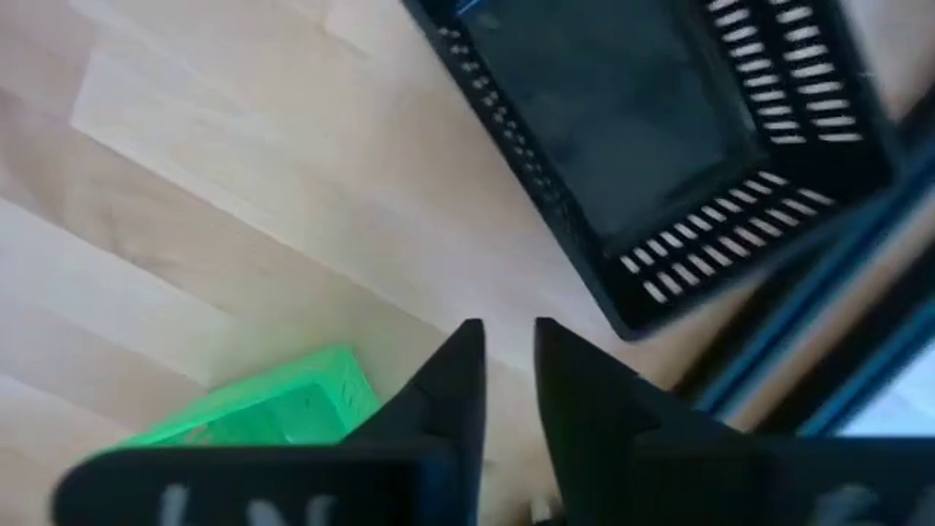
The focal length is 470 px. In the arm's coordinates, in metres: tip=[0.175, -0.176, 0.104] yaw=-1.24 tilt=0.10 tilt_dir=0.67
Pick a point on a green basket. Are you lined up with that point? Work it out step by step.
Green basket: pixel (300, 403)
Spot straight below the gripper: (498, 240)
Error right in the image ≈ -0.098 m
Error up in the image ≈ -0.086 m
Image right, in the arm's axes = (cos(yaw), sin(yaw)) = (cos(-1.24), sin(-1.24)) = (0.325, -0.946)
Image up, in the arm's axes = (-sin(yaw), cos(yaw)) = (0.946, 0.325)
Move = error right × image right + error up × image up = -0.098 × (0.325, -0.946) + (-0.086) × (0.946, 0.325) = (-0.113, 0.065) m
New position = tip + move = (0.175, -0.176) + (-0.113, 0.065) = (0.062, -0.111) m
Distance to move = √((-0.113)² + 0.065²) = 0.130 m
Lined up (within 0.02 m)? 0.130 ≥ 0.02, so no
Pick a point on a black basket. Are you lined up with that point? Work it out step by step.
Black basket: pixel (775, 197)
Spot straight below the gripper: (498, 240)
Error right in the image ≈ 0.106 m
Error up in the image ≈ 0.023 m
Image right, in the arm's axes = (cos(yaw), sin(yaw)) = (cos(-1.24), sin(-1.24)) = (0.325, -0.946)
Image up, in the arm's axes = (-sin(yaw), cos(yaw)) = (0.946, 0.325)
Move = error right × image right + error up × image up = 0.106 × (0.325, -0.946) + 0.023 × (0.946, 0.325) = (0.056, -0.093) m
New position = tip + move = (0.175, -0.176) + (0.056, -0.093) = (0.231, -0.269) m
Distance to move = √(0.056² + (-0.093)²) = 0.109 m
Lined up (within 0.02 m)? 0.109 ≥ 0.02, so no
